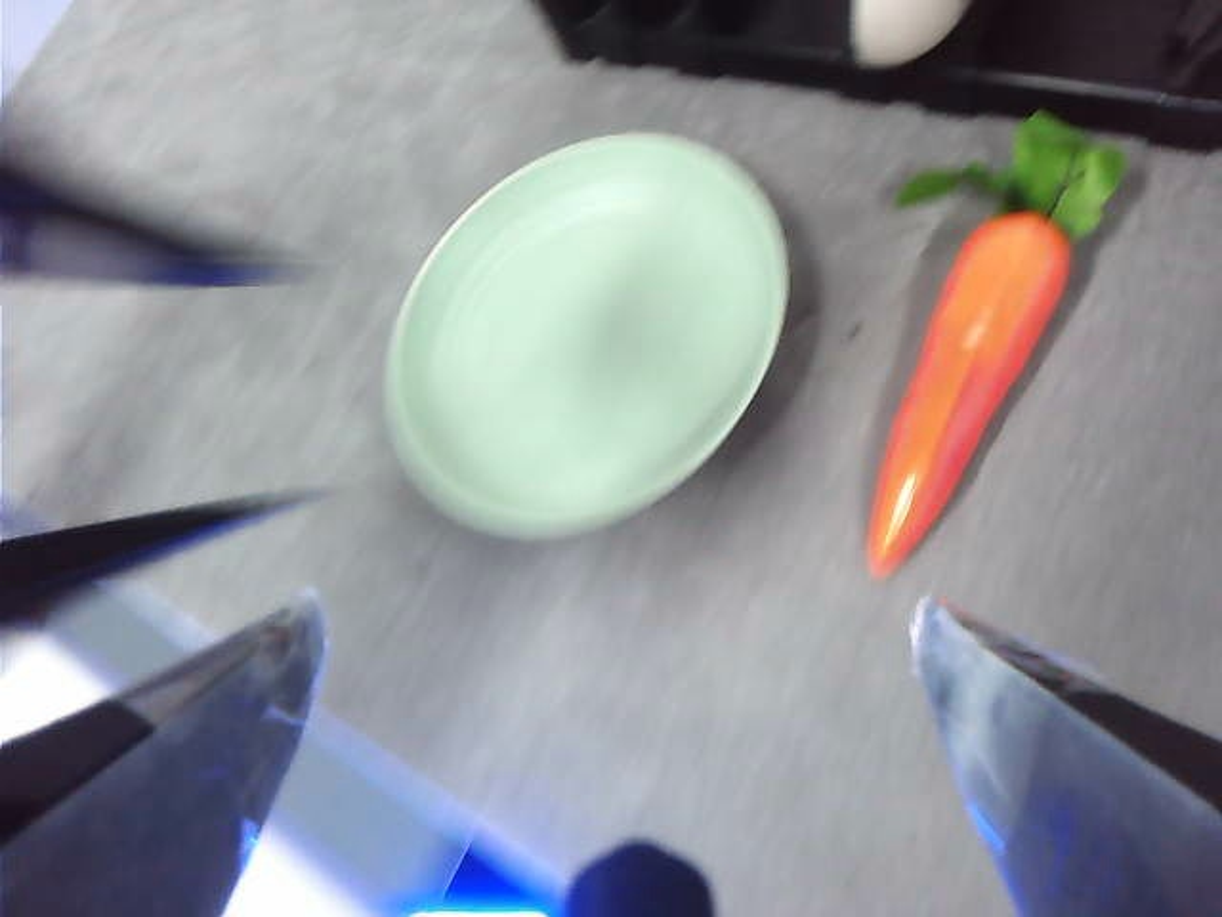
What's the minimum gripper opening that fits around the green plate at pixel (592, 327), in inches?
8.6
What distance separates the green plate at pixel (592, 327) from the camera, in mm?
424
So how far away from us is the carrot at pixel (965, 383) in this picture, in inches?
12.5
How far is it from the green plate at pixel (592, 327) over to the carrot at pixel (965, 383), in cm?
18.0
